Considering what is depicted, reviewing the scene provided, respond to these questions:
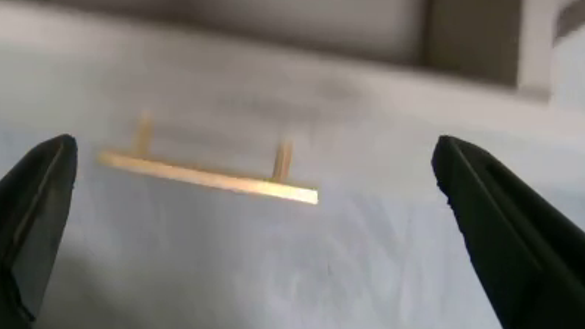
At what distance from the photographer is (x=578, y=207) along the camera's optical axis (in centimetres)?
82.8

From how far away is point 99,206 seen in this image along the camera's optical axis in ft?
2.308

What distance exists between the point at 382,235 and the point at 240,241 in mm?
219

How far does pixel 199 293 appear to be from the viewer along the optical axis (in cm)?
69.7

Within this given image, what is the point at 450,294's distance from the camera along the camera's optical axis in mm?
758

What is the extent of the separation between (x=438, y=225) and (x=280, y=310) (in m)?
0.279

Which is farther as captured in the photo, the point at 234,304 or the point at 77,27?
the point at 234,304

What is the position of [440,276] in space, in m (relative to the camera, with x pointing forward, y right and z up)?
(0.763, 0.217, -0.170)

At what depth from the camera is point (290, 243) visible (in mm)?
736

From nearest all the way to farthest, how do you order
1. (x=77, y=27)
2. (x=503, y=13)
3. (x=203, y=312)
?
1. (x=77, y=27)
2. (x=503, y=13)
3. (x=203, y=312)

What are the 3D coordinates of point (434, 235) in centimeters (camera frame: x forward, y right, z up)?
(77.6, 21.2, -10.9)

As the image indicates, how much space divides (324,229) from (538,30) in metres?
0.505

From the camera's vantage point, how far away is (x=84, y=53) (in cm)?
22.3

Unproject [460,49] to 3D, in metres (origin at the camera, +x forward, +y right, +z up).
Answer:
(0.355, 0.116, 0.081)

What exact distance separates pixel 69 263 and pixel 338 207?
16.45 inches

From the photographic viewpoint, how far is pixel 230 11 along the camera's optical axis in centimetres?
40.7

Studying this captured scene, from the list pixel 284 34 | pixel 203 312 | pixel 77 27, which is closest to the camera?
pixel 77 27

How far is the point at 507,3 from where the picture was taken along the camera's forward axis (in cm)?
30.1

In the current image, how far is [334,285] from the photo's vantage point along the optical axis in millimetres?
732

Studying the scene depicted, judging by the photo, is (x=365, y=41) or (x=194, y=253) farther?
(x=194, y=253)

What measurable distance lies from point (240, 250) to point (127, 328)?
206mm

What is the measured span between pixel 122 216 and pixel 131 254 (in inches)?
2.34

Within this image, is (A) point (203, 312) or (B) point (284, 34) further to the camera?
(A) point (203, 312)
